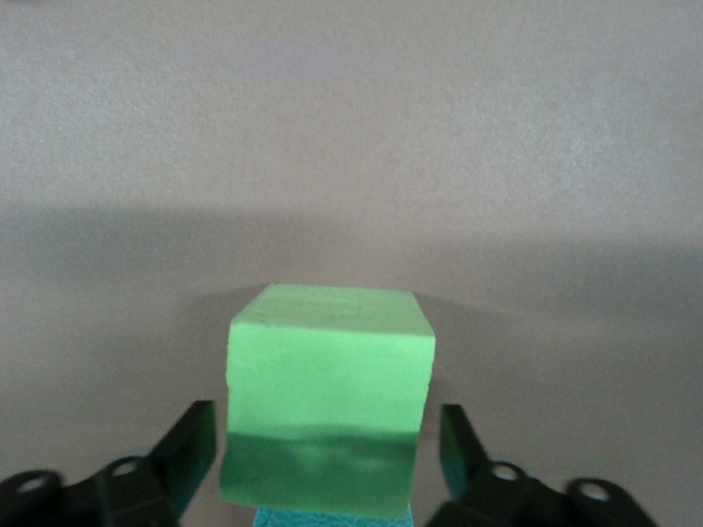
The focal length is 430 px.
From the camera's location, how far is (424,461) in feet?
0.629

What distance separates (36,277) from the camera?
177mm

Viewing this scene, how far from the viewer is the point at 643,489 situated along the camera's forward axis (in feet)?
0.636

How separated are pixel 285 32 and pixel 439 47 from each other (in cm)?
5.9

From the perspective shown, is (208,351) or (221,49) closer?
(221,49)

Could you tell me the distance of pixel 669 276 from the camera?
17.6cm

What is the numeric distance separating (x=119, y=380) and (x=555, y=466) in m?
0.199

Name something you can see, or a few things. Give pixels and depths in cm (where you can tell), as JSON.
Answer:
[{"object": "green block", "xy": [328, 379], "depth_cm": 12.2}, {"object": "light blue block", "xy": [330, 516]}]

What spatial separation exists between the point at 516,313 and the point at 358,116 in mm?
104

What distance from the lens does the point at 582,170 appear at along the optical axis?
168 mm

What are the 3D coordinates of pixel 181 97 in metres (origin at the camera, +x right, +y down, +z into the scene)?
(-0.067, -0.066, 0.164)

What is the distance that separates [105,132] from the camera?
166 mm

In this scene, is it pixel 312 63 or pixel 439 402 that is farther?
pixel 439 402

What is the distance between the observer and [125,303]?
0.179 m

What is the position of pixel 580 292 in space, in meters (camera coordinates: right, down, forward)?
(0.095, 0.010, 0.177)

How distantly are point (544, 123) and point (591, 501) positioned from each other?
13.1 centimetres

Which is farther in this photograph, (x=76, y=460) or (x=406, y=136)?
(x=76, y=460)

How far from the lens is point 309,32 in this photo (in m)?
0.159
